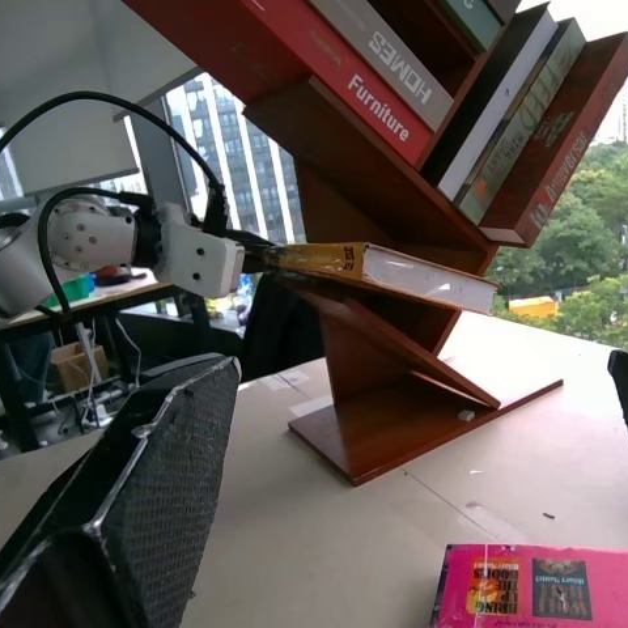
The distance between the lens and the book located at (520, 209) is forty-three centimetres.
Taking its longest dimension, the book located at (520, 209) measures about twenty-two centimetres.
